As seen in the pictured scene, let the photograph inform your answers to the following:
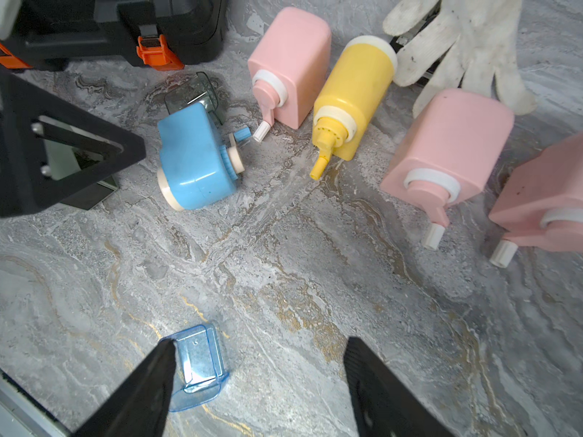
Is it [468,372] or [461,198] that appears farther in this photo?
[468,372]

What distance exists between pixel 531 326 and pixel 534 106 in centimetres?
19.5

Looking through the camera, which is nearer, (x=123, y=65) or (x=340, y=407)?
(x=340, y=407)

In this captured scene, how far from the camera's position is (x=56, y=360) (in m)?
0.24

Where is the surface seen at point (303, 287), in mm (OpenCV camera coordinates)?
(10, 64, 247)

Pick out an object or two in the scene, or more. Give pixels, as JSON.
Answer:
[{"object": "clear blue tray", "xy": [197, 363]}]

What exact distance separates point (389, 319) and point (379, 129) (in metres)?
0.18

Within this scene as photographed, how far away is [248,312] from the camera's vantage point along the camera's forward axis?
0.24 m

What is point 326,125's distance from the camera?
199 mm

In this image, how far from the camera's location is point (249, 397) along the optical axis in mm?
229

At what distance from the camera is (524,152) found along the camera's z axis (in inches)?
10.56

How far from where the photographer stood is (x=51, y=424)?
8.87 inches

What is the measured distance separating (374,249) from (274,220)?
0.337ft

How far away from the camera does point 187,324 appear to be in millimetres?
242

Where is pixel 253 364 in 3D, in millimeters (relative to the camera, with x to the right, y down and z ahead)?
(-38, 130, 234)

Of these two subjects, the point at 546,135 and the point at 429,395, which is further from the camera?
the point at 546,135

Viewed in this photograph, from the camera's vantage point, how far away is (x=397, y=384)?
0.244 feet

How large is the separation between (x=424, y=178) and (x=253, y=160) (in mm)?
167
